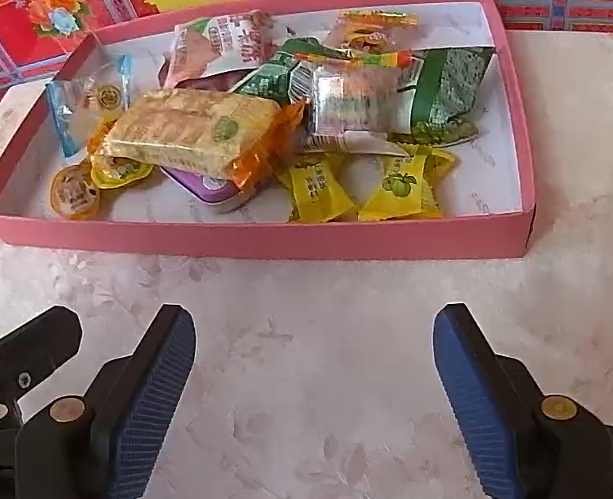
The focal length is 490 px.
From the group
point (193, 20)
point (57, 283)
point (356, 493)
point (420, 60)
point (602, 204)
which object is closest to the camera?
point (356, 493)

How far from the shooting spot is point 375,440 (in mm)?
156

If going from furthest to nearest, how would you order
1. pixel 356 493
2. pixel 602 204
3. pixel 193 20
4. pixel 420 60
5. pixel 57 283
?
pixel 193 20 > pixel 57 283 > pixel 420 60 > pixel 602 204 > pixel 356 493

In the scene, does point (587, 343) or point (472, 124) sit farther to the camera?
point (472, 124)

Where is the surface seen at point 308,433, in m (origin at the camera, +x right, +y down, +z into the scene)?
(0.001, 0.065, 0.163)

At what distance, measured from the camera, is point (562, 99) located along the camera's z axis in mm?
217

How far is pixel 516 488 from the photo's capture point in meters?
0.067

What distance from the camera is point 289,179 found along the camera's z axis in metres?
0.205

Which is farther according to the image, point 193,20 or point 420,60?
point 193,20

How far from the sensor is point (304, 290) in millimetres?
195

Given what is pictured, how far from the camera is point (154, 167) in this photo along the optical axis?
0.252 meters

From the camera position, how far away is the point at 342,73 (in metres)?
0.190

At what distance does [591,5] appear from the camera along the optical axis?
0.234 meters

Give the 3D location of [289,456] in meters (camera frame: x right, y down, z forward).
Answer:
(-0.006, 0.073, 0.160)

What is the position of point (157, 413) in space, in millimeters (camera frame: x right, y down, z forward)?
(-31, 35, 94)

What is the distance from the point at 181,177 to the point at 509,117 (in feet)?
0.528

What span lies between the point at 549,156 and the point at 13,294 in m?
0.281

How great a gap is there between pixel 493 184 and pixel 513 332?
68 millimetres

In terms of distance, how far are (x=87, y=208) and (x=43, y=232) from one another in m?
0.027

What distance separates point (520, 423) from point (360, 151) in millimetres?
148

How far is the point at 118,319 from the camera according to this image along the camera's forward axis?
206 millimetres

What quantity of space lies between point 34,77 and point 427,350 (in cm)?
39.1

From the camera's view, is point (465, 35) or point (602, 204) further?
point (465, 35)
